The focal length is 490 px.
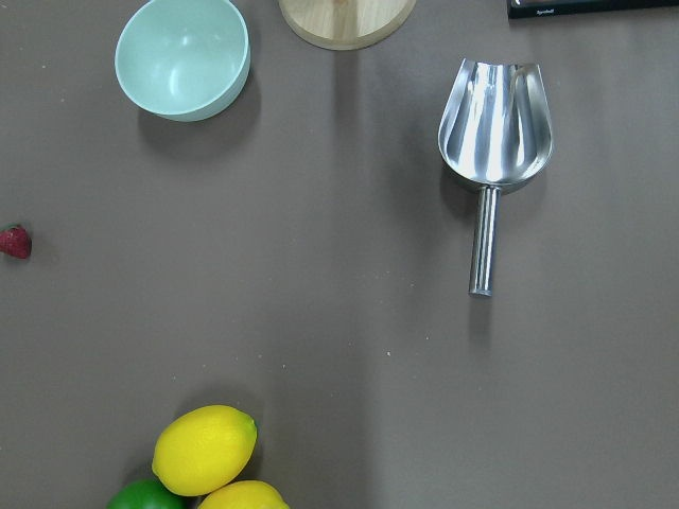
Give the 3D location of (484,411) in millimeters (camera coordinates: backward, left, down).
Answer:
(-420, -123, 136)

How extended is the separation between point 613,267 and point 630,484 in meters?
0.18

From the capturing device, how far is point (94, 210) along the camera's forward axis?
0.51m

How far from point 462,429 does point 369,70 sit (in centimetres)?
35.4

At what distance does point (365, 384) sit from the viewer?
1.437 ft

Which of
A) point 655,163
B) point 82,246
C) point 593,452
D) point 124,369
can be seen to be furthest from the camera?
point 82,246

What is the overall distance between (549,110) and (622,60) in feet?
0.35

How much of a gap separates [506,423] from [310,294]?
8.05 inches

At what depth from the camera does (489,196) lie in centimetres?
40.9

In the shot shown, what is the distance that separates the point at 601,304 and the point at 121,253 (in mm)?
455

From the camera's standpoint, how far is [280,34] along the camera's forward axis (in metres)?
0.52

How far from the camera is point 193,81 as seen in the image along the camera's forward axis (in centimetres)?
51.8

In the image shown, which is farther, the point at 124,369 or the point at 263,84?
the point at 263,84

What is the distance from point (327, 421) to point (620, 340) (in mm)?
261

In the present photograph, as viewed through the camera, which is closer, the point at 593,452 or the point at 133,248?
the point at 593,452

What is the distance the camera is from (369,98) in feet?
1.61

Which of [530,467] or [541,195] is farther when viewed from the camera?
[541,195]

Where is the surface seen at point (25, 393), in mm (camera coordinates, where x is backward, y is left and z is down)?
(-483, 311, 140)

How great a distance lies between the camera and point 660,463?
0.39 metres

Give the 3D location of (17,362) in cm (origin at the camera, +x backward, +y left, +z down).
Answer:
(-49.1, 32.5, 11.0)

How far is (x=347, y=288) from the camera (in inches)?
17.99

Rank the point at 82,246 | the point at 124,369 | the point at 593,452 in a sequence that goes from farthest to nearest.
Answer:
1. the point at 82,246
2. the point at 124,369
3. the point at 593,452

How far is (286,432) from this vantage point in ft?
1.44
